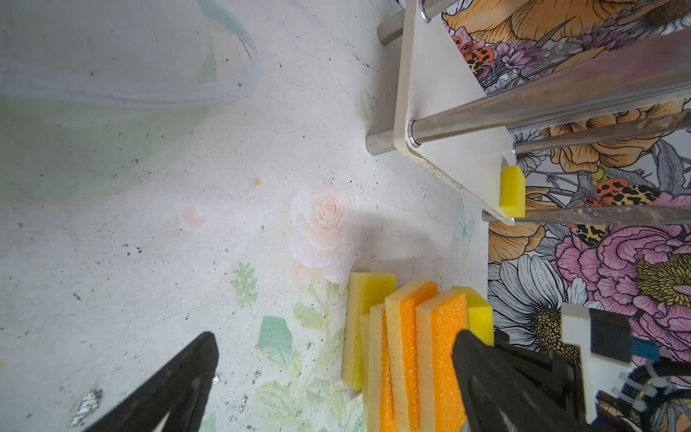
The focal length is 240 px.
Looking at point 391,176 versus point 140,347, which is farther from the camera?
point 391,176

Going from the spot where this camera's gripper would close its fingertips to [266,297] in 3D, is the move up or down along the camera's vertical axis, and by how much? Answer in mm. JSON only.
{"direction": "down", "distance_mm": 24}

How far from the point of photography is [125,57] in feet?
0.516

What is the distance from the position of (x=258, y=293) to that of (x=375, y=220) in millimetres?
176

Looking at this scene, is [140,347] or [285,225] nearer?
[140,347]

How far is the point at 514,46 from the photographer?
0.483 meters

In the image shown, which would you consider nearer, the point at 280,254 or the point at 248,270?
the point at 248,270

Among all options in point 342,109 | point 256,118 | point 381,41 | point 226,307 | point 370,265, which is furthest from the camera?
point 381,41

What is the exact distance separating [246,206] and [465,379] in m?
0.183

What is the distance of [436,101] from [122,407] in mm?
362

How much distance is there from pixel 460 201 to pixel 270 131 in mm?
450

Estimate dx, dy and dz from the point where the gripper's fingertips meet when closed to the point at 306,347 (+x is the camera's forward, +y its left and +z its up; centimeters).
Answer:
(14.9, 3.2, -8.0)

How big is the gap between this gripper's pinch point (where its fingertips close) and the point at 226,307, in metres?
0.135

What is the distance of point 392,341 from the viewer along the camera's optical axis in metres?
0.221

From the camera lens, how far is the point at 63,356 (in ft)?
0.441

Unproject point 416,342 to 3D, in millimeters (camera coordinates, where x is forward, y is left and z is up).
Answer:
(217, -71, -112)

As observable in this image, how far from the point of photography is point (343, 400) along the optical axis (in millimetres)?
274

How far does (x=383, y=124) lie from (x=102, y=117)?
11.59 inches

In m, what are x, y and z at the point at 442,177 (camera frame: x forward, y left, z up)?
(0.336, -0.145, 0.042)

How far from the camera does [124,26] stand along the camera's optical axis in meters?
0.158

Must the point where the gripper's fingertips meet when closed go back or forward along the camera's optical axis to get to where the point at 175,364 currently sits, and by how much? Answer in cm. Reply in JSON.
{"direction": "back", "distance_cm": 1.9}

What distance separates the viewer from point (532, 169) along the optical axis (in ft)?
2.220

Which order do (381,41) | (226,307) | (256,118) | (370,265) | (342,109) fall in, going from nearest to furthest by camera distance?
1. (226,307)
2. (256,118)
3. (342,109)
4. (370,265)
5. (381,41)

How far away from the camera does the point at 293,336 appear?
23.4cm

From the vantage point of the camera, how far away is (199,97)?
0.186 meters

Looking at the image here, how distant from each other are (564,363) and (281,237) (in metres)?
0.332

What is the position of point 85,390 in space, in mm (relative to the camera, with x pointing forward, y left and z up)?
(140, 146, -98)
